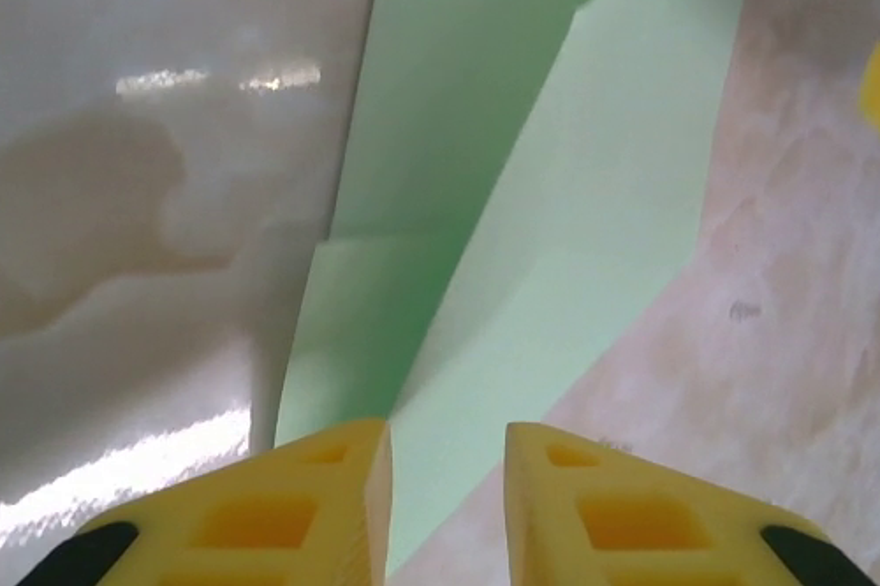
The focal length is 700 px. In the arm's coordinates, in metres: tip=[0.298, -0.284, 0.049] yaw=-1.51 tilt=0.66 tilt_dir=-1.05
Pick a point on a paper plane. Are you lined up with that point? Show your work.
Paper plane: at (564, 159)
Going straight down, the gripper lands at: (339, 368)
Error right in the image ≈ 0.049 m
Error up in the image ≈ 0.034 m
Image right, in the arm's axes = (cos(yaw), sin(yaw)) = (cos(-1.51), sin(-1.51)) = (0.061, -0.998)
Image up, in the arm's axes = (-sin(yaw), cos(yaw)) = (0.998, 0.061)
Move = error right × image right + error up × image up = 0.049 × (0.061, -0.998) + 0.034 × (0.998, 0.061) = (0.037, -0.047) m
New position = tip + move = (0.298, -0.284) + (0.037, -0.047) = (0.335, -0.331) m
Length of the move = √(0.037² + (-0.047)²) = 0.060 m
Lined up (within 0.02 m)? 0.060 ≥ 0.02, so no
